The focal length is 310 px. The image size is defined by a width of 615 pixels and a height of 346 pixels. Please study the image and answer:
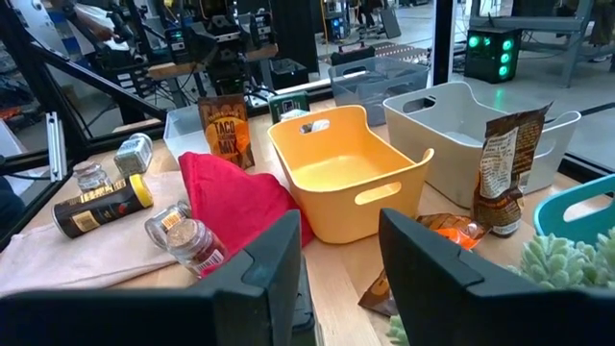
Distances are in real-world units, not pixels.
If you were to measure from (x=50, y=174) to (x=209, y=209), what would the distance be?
452 mm

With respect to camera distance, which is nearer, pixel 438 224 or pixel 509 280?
pixel 509 280

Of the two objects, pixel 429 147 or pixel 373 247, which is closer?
pixel 373 247

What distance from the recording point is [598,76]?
2649 millimetres

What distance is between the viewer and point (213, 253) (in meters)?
0.299

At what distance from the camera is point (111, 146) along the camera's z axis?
27.15 inches

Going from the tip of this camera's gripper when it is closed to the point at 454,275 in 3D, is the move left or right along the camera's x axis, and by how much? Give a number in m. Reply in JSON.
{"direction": "right", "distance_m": 0.019}

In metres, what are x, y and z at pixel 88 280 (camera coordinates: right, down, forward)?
(-0.227, 0.114, 0.322)

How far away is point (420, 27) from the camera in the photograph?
4480 mm

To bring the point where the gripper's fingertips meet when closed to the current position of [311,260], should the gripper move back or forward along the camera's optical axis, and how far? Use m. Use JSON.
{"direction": "forward", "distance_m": 0.196}

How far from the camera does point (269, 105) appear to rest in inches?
25.00

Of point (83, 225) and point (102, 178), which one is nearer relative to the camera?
point (83, 225)

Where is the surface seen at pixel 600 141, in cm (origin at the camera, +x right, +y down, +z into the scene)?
(174.5, -17.5, 182.6)

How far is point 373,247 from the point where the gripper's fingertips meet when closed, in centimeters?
21.5

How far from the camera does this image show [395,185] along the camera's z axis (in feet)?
1.026

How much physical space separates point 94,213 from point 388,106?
1.365ft

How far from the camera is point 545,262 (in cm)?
14.6

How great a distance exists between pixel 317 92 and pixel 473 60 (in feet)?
10.477

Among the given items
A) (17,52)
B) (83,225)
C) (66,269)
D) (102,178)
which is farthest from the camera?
(17,52)

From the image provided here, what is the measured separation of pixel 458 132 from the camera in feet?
1.592

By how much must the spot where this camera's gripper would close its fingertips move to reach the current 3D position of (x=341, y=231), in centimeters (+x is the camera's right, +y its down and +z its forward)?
(2.5, 4.1, 20.2)

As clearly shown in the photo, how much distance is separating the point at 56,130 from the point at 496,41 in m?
3.465

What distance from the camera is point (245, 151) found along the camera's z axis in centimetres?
47.3

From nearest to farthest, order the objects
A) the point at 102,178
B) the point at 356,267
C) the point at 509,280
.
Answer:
the point at 509,280
the point at 356,267
the point at 102,178

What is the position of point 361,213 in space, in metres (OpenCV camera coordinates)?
(0.055, 0.042, 0.304)

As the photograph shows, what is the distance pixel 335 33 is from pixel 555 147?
14.357 ft

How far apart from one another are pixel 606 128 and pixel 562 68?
1326 millimetres
